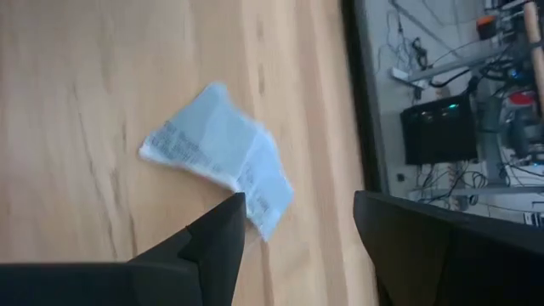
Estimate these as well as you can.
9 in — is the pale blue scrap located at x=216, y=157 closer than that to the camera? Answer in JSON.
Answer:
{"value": true}
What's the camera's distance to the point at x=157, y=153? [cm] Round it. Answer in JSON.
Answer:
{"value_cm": 15}
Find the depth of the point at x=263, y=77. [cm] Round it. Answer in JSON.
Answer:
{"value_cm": 21}
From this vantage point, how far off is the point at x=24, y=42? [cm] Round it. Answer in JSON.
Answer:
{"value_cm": 12}
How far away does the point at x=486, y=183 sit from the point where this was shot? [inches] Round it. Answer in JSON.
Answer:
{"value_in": 79}
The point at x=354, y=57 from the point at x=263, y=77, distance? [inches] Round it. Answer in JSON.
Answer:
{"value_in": 5}
